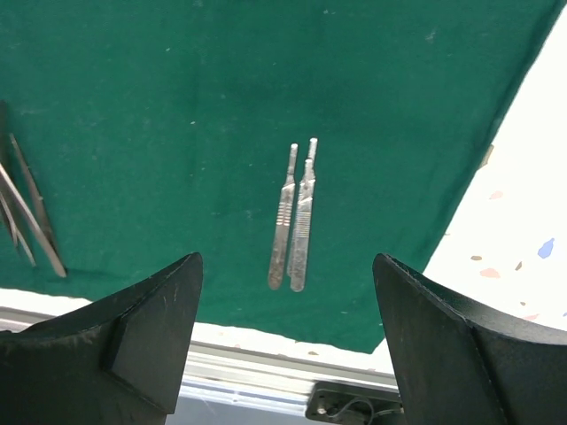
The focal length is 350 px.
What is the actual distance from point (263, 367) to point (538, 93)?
13.63 inches

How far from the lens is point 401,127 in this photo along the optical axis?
0.717ft

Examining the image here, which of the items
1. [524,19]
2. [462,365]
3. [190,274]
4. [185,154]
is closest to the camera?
[462,365]

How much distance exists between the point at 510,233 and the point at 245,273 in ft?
0.69

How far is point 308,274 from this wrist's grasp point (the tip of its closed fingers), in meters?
0.15

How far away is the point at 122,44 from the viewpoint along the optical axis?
0.20 meters

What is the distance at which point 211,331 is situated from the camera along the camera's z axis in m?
0.35

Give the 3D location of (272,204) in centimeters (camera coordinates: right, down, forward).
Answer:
(-1.3, -1.0, 25.7)

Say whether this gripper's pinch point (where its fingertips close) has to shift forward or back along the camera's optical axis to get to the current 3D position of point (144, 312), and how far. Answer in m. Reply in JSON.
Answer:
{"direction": "back", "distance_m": 0.060}

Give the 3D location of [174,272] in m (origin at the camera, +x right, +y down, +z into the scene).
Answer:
(-0.038, 0.018, 0.115)

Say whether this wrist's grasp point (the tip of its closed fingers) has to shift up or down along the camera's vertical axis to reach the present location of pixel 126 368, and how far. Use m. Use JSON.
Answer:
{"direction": "down", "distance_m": 0.017}

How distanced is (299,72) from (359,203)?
0.10 m

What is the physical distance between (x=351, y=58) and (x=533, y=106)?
0.378ft

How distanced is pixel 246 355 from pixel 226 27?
0.31 meters

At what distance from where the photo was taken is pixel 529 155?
0.23 m

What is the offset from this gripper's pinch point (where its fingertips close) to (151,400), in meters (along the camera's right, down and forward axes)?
(-0.036, 0.032, -0.055)

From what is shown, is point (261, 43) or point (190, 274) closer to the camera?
point (190, 274)

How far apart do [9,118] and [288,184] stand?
0.19 m

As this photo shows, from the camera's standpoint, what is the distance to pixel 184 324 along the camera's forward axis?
122 millimetres

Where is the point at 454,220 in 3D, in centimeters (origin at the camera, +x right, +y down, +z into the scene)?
(12.2, 0.2, 25.8)

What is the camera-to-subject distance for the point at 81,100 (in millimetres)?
222

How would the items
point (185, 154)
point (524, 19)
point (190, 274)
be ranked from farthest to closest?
point (185, 154) > point (524, 19) > point (190, 274)

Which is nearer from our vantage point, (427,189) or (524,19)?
(524,19)

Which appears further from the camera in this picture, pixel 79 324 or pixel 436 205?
pixel 436 205

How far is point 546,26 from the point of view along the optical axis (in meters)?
0.18

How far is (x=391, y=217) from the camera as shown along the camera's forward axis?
0.843 feet

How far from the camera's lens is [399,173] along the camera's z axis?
237mm
